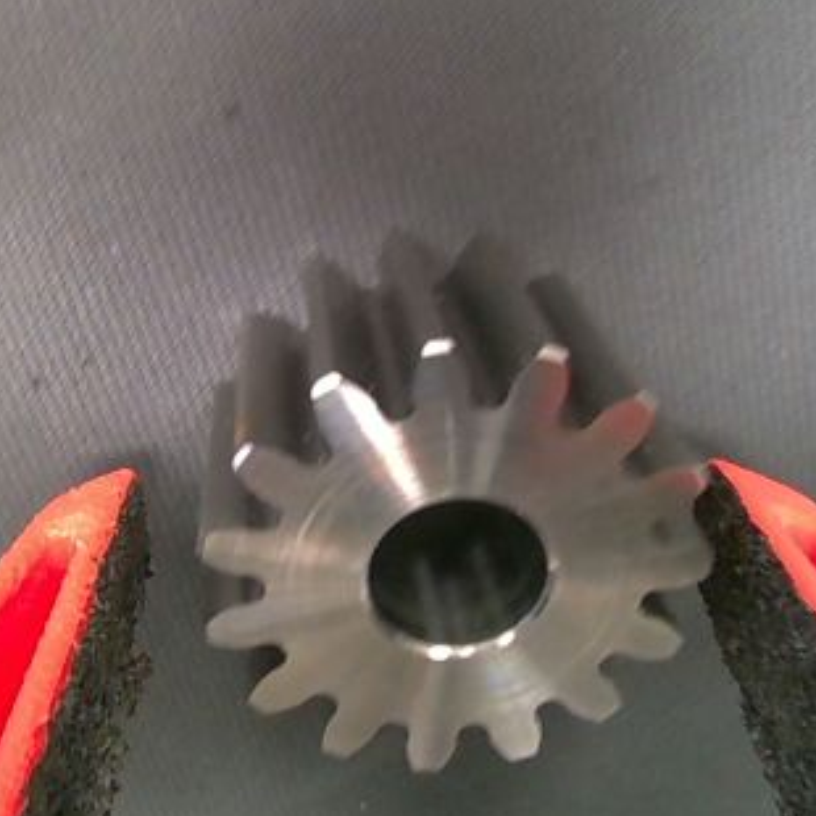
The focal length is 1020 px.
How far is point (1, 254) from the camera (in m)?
0.094
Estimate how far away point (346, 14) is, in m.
0.089
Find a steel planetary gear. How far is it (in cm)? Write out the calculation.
Position in the image: (443, 525)
Opposite edges: (274, 318), (573, 712)
Size in pixels = √((573 - 274)² + (712 - 318)²) = 495 px
Actual size ≈ 4.5 cm
Depth = focal length × actual size / size in pixels = 1020 × 4.5 / 495 = 9.3 cm
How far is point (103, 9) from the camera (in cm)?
8.7
